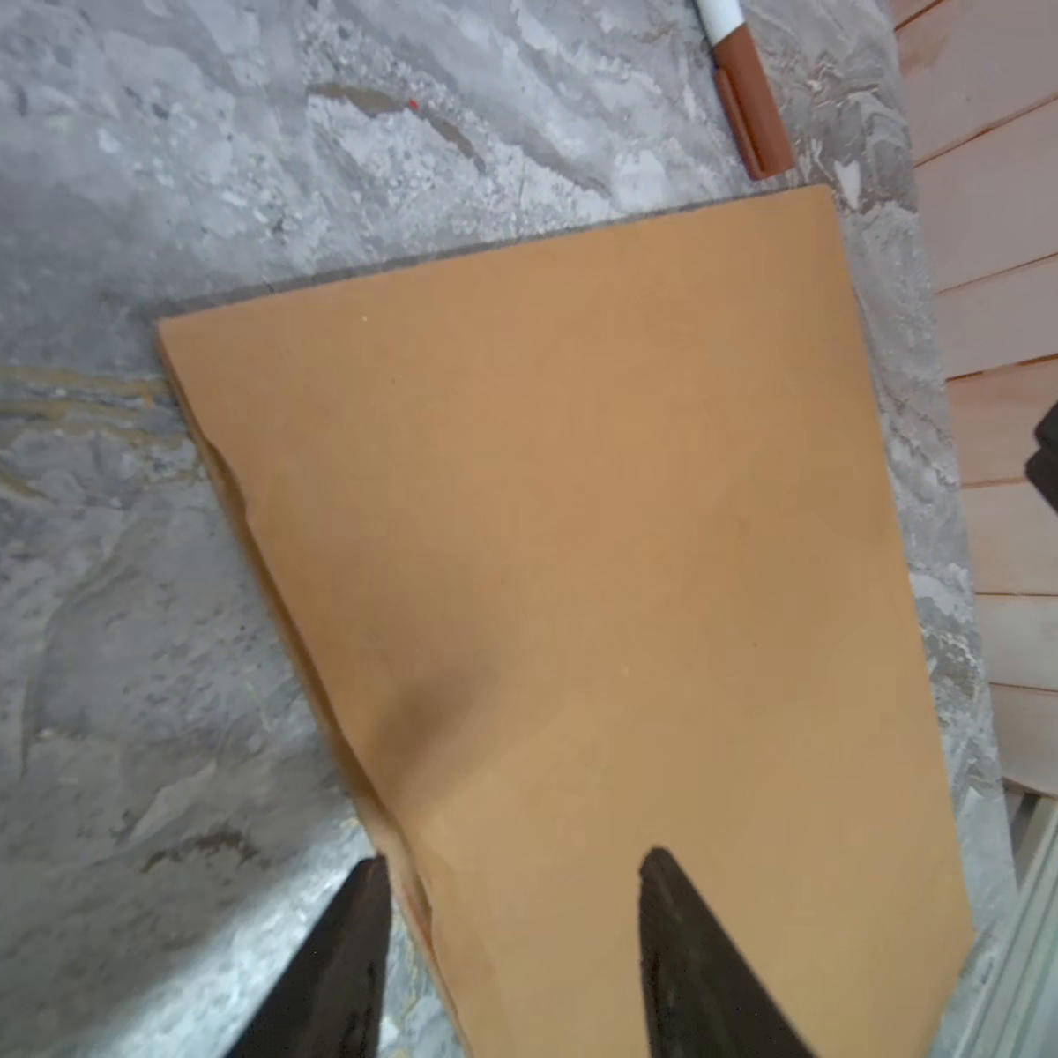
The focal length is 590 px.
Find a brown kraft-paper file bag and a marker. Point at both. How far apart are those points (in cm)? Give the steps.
Brown kraft-paper file bag: pixel (543, 453), depth ≈ 13.7 cm
Marker: pixel (743, 85), depth ≈ 18.0 cm
Offset across the image ≈ 12.7 cm
Depth offset = 18.0 - 13.7 = 4.3 cm
Straight-line distance = √(offset across the image² + depth offset²) = √(12.7² + 4.3²) = 13.4 cm
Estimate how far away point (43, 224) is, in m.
0.09
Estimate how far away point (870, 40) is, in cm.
24.6
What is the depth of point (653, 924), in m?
0.09
